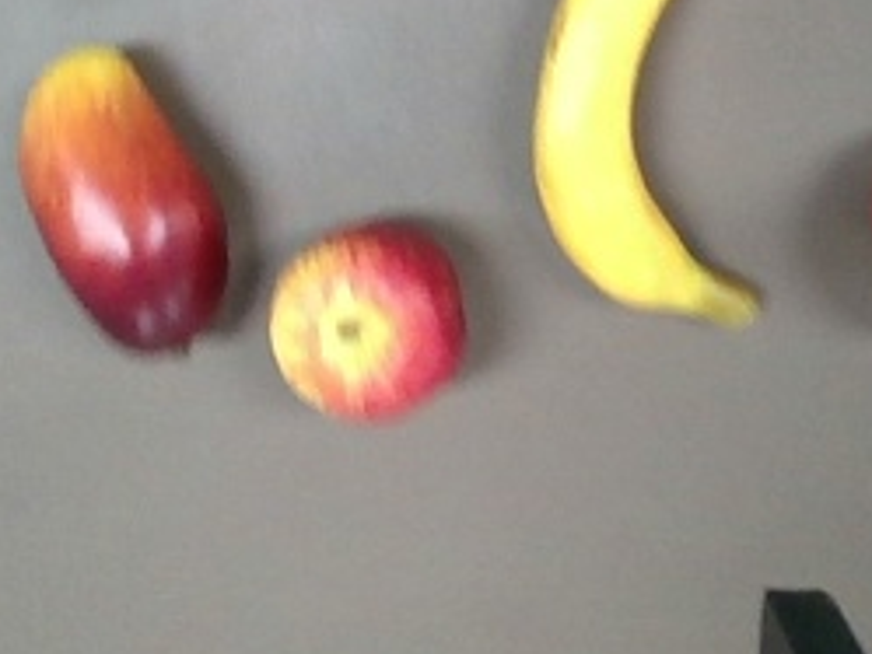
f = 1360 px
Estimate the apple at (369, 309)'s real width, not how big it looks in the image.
7.0 cm
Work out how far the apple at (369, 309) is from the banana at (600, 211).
9.0 cm
